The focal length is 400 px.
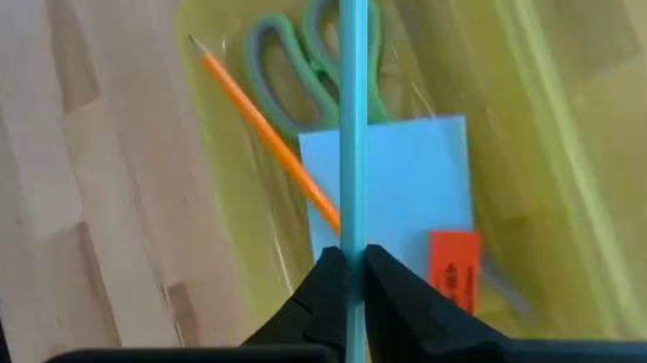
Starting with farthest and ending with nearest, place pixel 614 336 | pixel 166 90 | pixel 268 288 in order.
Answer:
pixel 166 90 → pixel 268 288 → pixel 614 336

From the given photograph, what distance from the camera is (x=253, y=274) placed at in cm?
21.9

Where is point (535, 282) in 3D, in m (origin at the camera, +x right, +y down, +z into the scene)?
(0.098, 0.047, 0.183)

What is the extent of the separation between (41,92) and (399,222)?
251mm

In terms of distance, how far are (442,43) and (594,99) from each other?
0.237 ft

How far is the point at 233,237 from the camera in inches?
8.77

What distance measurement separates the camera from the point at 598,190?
0.178 meters

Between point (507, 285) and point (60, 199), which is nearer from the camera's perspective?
point (507, 285)

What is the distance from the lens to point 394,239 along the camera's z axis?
7.29 inches

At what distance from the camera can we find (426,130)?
0.592 feet

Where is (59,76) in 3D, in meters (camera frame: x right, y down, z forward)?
(-0.174, -0.069, 0.259)

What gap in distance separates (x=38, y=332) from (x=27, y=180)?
10.3 centimetres

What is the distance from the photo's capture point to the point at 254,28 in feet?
0.705

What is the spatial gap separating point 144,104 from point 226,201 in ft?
0.266

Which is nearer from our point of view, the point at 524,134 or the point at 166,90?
the point at 524,134

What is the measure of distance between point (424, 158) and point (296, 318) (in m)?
0.130

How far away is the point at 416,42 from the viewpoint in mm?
201

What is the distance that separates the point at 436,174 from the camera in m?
0.180

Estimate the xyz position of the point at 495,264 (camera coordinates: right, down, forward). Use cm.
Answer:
(8.1, 3.9, 18.8)

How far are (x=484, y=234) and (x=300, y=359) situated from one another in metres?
0.175

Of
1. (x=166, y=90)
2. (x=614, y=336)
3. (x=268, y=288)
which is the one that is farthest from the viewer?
(x=166, y=90)

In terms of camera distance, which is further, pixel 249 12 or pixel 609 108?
pixel 249 12

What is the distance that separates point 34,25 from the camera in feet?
0.871
